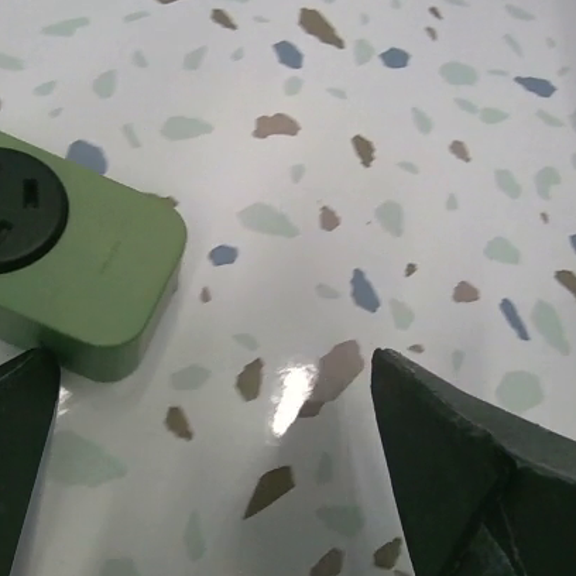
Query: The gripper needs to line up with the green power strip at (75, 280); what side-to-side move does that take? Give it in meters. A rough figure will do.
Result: Probably 0.03 meters left.
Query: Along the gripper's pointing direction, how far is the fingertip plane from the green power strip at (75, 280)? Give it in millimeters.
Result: About 8 millimeters.
